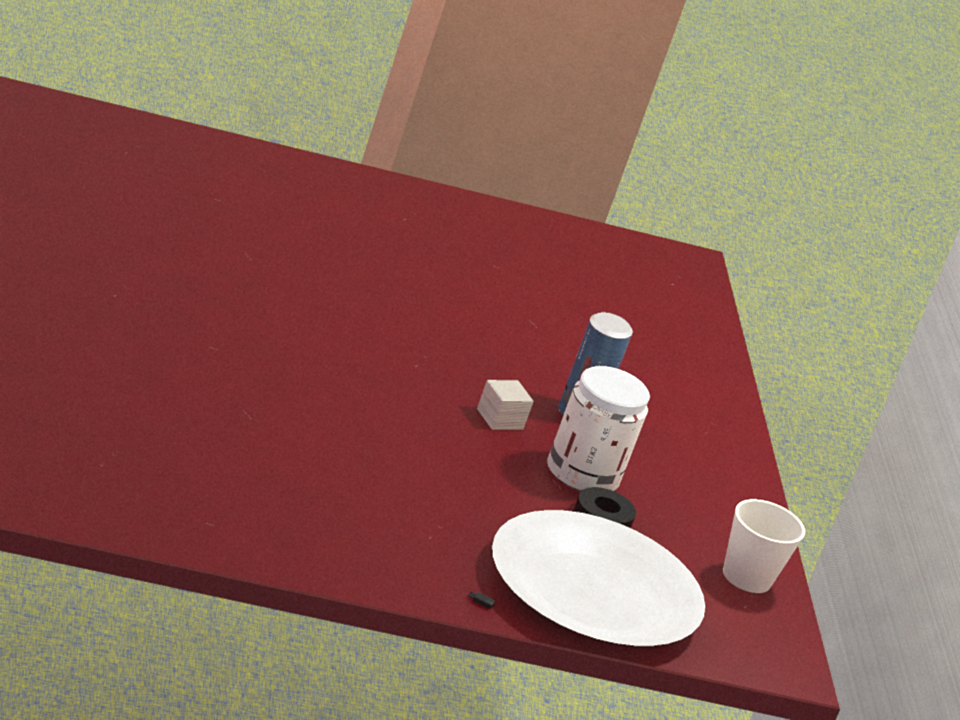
Prompt: Ignore everything else; how wide is the jar @ (599,429)?
Response: Approximately 0.3 ft.

Prompt: If you measured straight from the roll of tape @ (606,505) to the cup @ (760,544) with a ruler, what would you get?
Response: Best guess: 0.6 ft.

Prompt: So how long's the cup @ (760,544)?
Response: It comes to about 0.3 ft.

Prompt: From the image, estimate how long the jar @ (599,429) really is.
Response: Around 0.5 ft long.

Prompt: What depth does the camera see the cup @ (760,544) at?
Response: Its depth is about 11.8 ft.

